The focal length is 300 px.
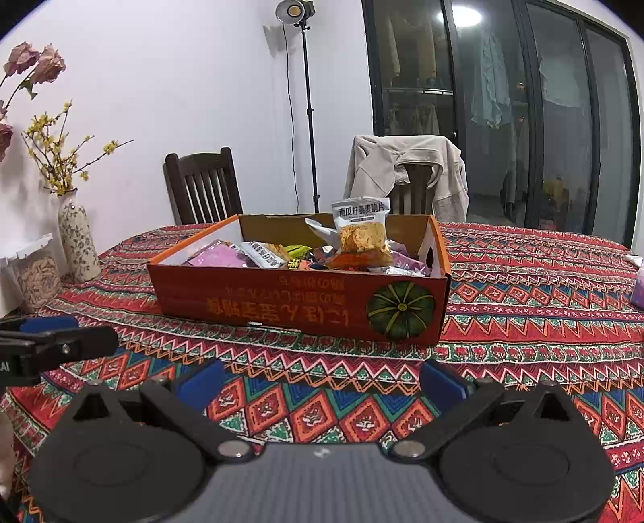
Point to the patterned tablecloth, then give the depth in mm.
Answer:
[523, 306], 301 mm

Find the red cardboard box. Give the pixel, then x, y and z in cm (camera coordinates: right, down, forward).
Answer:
(282, 306), at (-3.8, 1.5, 28.0)

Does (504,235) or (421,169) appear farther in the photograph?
(421,169)

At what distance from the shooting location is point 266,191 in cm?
153.3

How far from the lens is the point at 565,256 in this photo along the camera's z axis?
0.437m

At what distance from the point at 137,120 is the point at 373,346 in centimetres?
92.3

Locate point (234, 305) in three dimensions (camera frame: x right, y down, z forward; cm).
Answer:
(-9.0, 1.5, 29.6)

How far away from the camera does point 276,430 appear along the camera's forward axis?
0.189 m

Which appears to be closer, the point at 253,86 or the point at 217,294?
the point at 217,294

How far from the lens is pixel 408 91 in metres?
1.691

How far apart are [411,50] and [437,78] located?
27.3cm

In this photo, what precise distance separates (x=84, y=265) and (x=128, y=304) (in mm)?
234

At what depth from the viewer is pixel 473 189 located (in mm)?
2089

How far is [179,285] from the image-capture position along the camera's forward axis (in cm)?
30.5

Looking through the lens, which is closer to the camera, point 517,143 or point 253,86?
point 253,86

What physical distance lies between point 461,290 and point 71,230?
2.258 feet

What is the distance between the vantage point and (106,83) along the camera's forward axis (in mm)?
514

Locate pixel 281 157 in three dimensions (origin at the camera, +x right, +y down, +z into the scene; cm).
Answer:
(-24.6, -78.6, 163.1)

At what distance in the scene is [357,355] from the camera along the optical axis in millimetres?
258
